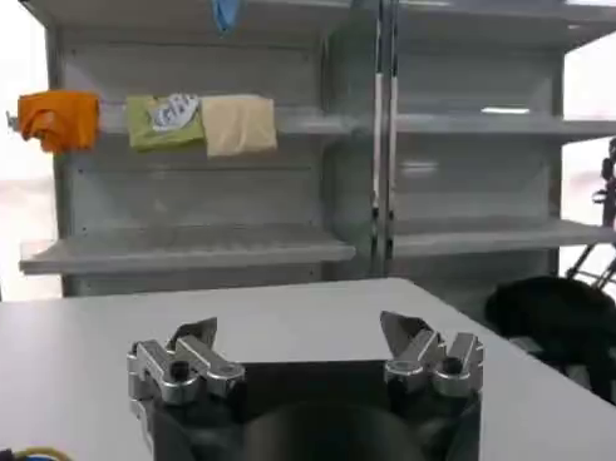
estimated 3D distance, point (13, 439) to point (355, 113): 1.10 m
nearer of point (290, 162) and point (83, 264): point (83, 264)
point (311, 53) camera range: 1.51 m
